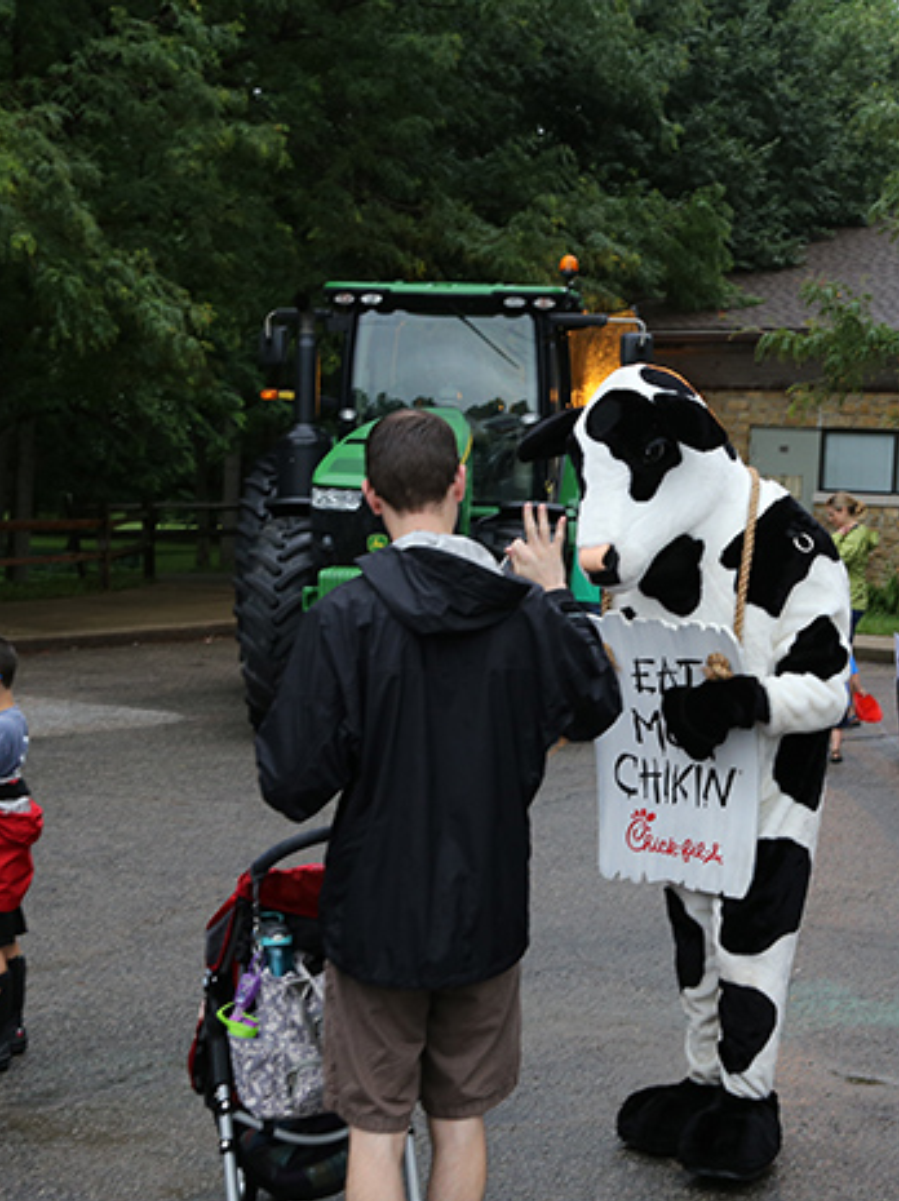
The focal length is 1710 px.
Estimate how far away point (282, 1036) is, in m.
3.834
